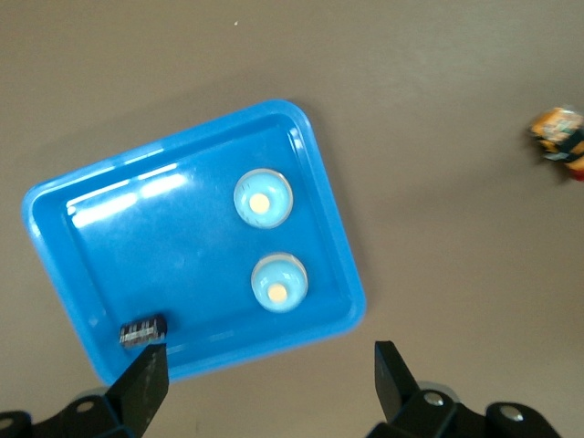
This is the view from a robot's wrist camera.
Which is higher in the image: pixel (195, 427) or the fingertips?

the fingertips

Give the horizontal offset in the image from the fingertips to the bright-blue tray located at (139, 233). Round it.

17 cm to the left

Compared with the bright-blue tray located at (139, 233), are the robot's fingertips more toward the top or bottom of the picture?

bottom

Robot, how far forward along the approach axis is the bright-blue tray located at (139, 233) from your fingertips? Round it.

26 cm

